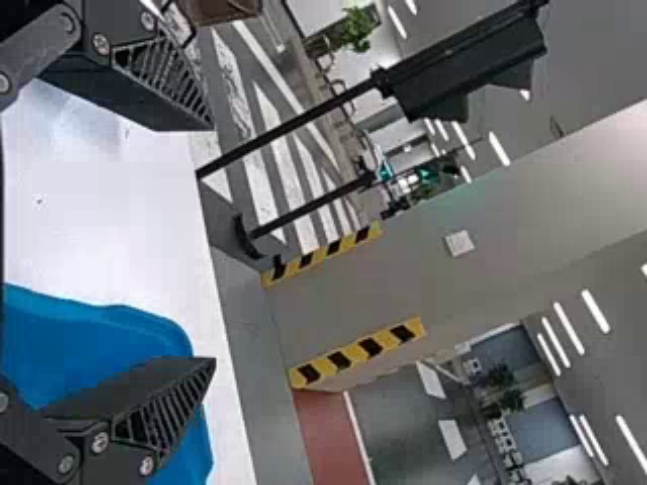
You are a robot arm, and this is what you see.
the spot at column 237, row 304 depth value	234.6cm
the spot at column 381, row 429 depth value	368.6cm
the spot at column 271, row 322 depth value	261.9cm
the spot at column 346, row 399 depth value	328.4cm
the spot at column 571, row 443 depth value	894.8cm
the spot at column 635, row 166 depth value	210.2cm
